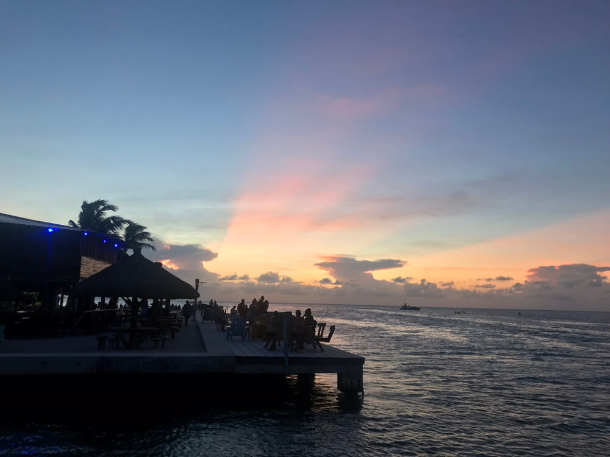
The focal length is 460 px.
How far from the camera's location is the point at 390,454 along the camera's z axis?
11297mm

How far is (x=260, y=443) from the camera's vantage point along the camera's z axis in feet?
37.7

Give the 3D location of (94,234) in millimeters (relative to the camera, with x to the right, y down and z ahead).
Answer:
(-12721, 350, 27547)

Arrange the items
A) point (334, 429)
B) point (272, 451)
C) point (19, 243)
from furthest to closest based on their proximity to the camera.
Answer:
point (19, 243)
point (334, 429)
point (272, 451)

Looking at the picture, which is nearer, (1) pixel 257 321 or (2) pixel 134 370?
(2) pixel 134 370

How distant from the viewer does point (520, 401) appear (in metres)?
19.0

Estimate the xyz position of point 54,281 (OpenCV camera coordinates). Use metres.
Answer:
(-13.88, 2.92, 25.30)

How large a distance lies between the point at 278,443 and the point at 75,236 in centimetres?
1981

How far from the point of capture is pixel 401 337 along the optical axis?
55.9m

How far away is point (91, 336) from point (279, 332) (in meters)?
9.95

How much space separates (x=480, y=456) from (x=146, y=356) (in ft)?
31.7

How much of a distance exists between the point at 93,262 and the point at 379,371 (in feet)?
61.0

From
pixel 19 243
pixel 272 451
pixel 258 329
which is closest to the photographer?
pixel 272 451

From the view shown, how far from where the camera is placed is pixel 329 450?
1123 cm

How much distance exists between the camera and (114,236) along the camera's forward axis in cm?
3084

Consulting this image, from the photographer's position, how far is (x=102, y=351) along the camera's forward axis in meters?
15.0

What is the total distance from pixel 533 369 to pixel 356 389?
1945cm

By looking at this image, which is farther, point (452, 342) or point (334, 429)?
point (452, 342)

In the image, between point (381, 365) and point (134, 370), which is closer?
point (134, 370)

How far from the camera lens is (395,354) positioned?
35125mm

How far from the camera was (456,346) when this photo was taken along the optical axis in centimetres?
4556

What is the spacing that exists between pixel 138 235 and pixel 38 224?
28.3m

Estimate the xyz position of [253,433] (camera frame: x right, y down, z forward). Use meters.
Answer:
(-1.38, 5.51, 12.25)
